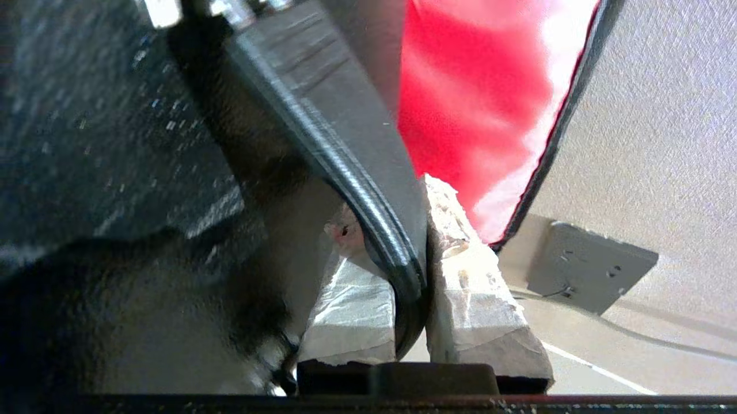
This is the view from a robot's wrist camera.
camera to the spot at (413, 92) distance pls
0.231 meters.

